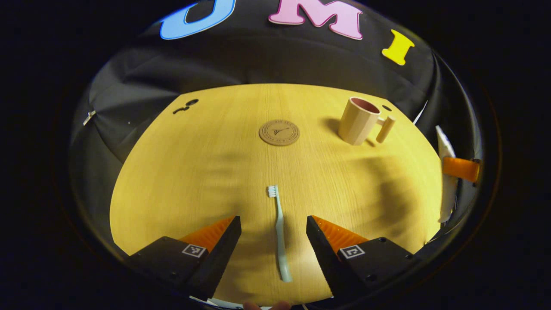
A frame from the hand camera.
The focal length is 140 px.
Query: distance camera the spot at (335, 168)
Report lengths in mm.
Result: 252 millimetres.
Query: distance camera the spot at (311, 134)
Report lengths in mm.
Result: 318 millimetres.
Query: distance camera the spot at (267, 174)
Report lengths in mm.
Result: 250 millimetres.
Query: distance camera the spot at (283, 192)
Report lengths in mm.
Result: 224 millimetres.
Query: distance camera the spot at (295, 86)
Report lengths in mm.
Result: 502 millimetres.
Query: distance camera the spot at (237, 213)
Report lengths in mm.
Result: 197 millimetres.
